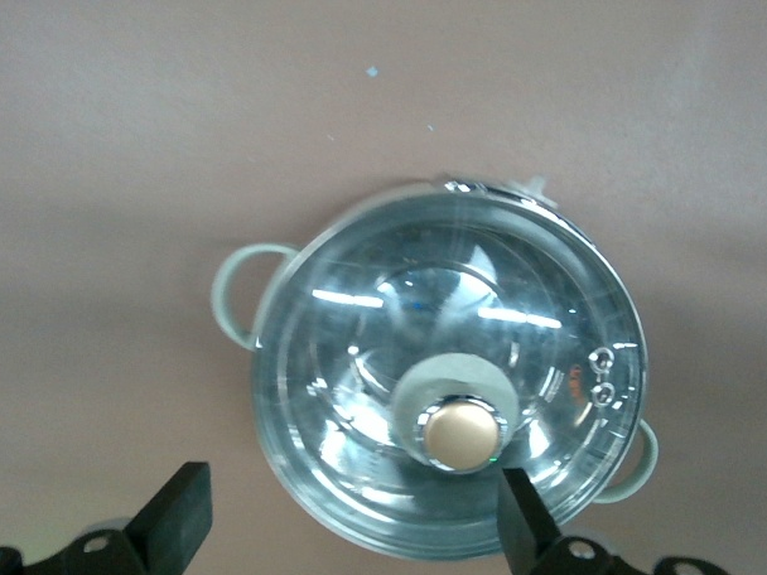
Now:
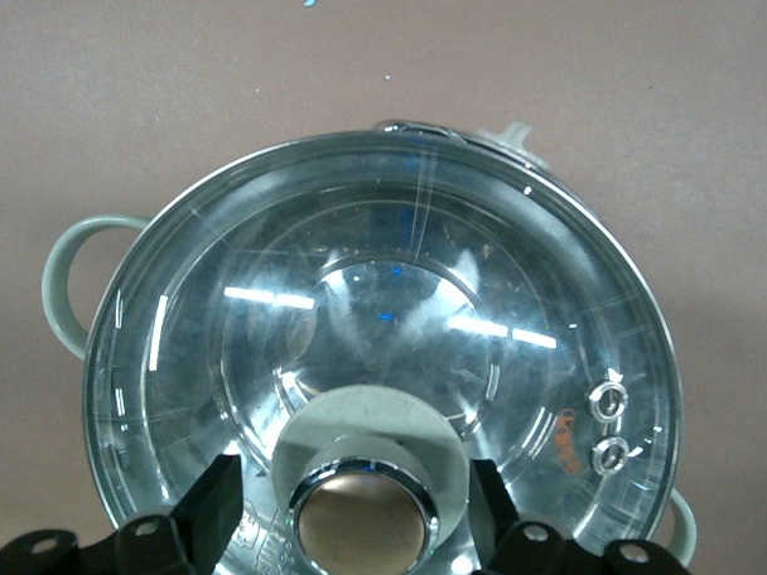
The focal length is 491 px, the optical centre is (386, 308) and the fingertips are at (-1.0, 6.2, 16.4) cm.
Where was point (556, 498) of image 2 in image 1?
[570, 423]
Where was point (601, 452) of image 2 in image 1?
[596, 392]
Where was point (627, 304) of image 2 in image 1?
[610, 296]
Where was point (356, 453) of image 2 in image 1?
[453, 392]
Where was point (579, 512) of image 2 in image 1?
[585, 431]
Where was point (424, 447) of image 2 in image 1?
[491, 389]
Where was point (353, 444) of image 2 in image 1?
[450, 388]
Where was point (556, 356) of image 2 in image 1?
[561, 332]
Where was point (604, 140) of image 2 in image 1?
[592, 174]
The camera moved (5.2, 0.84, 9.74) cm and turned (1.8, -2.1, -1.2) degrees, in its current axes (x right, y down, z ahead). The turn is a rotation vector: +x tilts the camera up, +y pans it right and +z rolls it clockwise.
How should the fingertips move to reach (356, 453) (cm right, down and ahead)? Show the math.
Same point in image 1: (453, 392)
Lens distortion: small
Without the rotation = (453, 392) rotated by (-1.8, 2.1, 1.2) degrees = (470, 410)
Shift in x = 470 - 356 = 114 px
Pixels from centre = 470 - 386 = 84 px
Depth = (focal length × move right - pixels from centre × move ahead) / shift = (491 × 5.2 - 84 × 9.74) / 114 = (2553.2 - 818.16) / 114 = 1735.04 / 114 = 15.2 cm
Right of the camera = (x - centre x) × depth / focal length = (356 - 386) × 15.2 / 491 = -0.9 cm
Down from the camera = (y - centre y) × depth / focal length = (453 - 308) × 15.2 / 491 = 4.5 cm
From the fingertips = (right, down, depth) - fingertips = (-0.9, 4.5, 15.2) - (-1.0, 6.2, 16.4) = (0.1, -1.7, -1.2) cm
Would closing now pinch that exact spot? no
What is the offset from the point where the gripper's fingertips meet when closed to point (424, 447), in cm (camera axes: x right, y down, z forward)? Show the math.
Same point in image 1: (491, 389)
Lens distortion: small
Without the rotation = (491, 389) rotated by (-1.8, 2.1, 1.2) degrees = (509, 408)
Shift in x = 509 - 424 = 85 px
Pixels from centre = 509 - 386 = 123 px
Depth = (focal length × move right - pixels from centre × move ahead) / shift = (491 × 5.2 - 123 × 9.74) / 85 = (2553.2 - 1198.02) / 85 = 1355.18 / 85 = 15.9 cm
Right of the camera = (x - centre x) × depth / focal length = (424 - 386) × 15.9 / 491 = 1.2 cm
Down from the camera = (y - centre y) × depth / focal length = (447 - 308) × 15.9 / 491 = 4.5 cm
From the fingertips = (right, down, depth) - fingertips = (1.2, 4.5, 15.9) - (-1.0, 6.2, 16.4) = (2.2, -1.7, -0.5) cm
Would closing now pinch that exact spot? maybe
